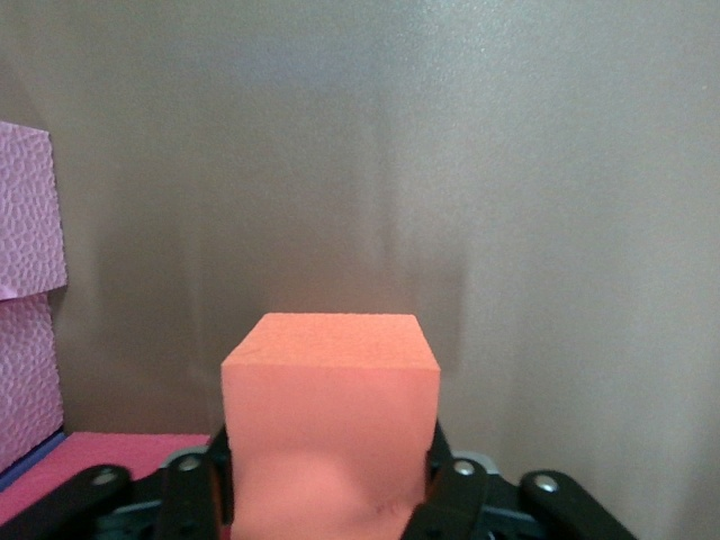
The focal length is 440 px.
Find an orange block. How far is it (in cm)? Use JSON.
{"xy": [331, 393], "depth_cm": 11.4}
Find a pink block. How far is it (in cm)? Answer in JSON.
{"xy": [30, 235], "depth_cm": 15.4}
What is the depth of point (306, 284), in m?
0.172
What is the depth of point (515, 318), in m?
0.174
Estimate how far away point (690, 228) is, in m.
0.167
